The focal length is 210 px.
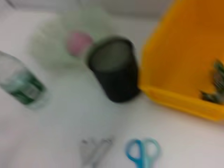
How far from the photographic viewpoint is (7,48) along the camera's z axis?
689 mm

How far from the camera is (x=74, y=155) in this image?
1.206 ft

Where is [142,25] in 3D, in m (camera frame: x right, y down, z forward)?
(0.078, -0.147, 0.541)

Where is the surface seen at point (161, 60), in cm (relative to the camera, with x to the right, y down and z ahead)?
(8.9, -4.2, 38.1)

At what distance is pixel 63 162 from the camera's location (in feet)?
1.202

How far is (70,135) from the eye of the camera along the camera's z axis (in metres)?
0.395

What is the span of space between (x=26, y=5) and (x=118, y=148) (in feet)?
2.329

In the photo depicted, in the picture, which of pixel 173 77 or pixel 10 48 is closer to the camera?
pixel 173 77

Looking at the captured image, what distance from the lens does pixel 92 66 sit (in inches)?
14.09

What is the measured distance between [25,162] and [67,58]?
233 millimetres

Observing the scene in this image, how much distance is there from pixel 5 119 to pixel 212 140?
416mm

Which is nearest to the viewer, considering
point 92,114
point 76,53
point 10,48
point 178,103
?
point 178,103

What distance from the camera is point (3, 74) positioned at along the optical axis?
1.251 ft

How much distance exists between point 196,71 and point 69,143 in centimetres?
26.4

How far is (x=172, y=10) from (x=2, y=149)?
0.414 metres

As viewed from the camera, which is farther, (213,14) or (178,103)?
(213,14)

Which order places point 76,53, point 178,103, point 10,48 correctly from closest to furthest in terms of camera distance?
point 178,103 → point 76,53 → point 10,48

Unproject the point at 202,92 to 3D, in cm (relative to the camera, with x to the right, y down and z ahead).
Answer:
(15.1, 1.4, 35.8)

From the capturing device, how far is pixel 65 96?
18.25 inches

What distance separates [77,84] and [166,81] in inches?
7.75

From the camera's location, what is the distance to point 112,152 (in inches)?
13.79

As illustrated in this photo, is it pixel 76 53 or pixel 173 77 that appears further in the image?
pixel 76 53

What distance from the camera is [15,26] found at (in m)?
0.774
